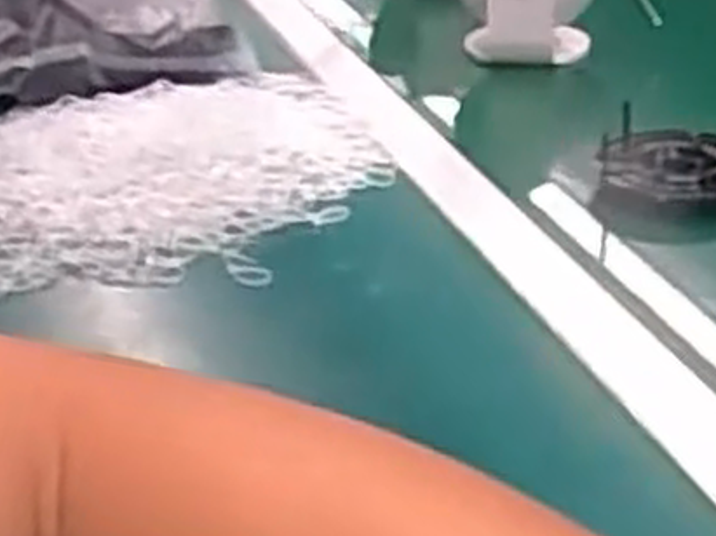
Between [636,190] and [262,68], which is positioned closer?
[636,190]

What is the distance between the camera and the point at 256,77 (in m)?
0.96

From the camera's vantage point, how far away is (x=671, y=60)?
1.01m

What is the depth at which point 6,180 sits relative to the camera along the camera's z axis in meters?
0.83

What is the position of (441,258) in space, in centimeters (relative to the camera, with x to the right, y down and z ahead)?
(4.4, -0.5, 72.2)

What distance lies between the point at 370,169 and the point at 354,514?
56.3cm

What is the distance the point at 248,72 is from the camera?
962mm

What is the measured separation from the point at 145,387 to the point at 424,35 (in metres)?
0.92

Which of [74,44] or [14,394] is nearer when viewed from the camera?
[14,394]

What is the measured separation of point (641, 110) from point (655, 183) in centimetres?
22.6

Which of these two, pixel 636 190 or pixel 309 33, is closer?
pixel 636 190

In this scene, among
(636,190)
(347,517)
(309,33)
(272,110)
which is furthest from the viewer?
(309,33)

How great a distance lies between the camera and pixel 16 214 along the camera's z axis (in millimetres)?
804

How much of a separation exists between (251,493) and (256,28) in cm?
78.6

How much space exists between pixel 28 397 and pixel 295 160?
543 mm

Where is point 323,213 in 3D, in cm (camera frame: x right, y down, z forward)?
(-1.8, -3.1, 78.7)

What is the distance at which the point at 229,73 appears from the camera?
95.9 centimetres

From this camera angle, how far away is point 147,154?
2.734 feet

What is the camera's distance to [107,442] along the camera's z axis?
0.982 feet

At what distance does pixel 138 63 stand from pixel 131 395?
26.34 inches

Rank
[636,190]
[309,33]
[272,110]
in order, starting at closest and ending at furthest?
[636,190], [272,110], [309,33]

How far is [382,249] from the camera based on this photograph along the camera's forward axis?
744 mm

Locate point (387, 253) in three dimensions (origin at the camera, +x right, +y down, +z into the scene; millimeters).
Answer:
(16, -8, 737)
